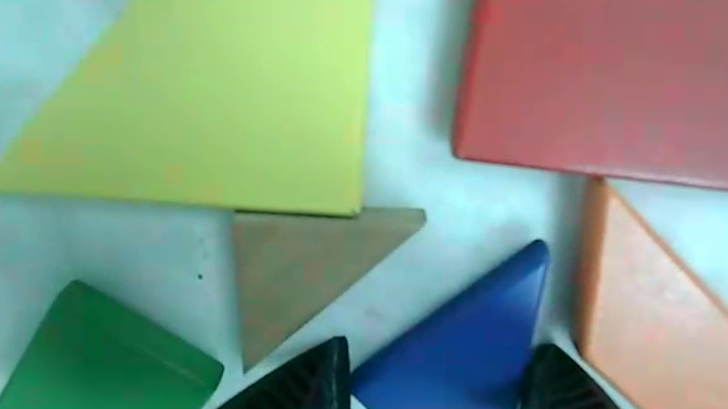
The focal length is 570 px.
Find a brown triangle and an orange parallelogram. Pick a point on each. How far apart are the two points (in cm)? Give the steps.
Brown triangle: at (302, 271), depth ≈ 10.5 cm
Orange parallelogram: at (664, 328), depth ≈ 10.4 cm
Difference across the image ≈ 6.7 cm
Depth difference = 10.5 − 10.4 = 0.1 cm
Total distance = √(difference across the image² + depth difference²) = √(6.7² + 0.1²) = 6.7 cm
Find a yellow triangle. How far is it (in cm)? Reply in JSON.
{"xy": [227, 89], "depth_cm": 9.1}
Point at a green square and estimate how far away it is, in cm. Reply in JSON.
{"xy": [107, 379], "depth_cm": 11.4}
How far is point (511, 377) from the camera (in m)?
0.12
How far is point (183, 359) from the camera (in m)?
0.11
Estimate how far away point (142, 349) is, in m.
0.11
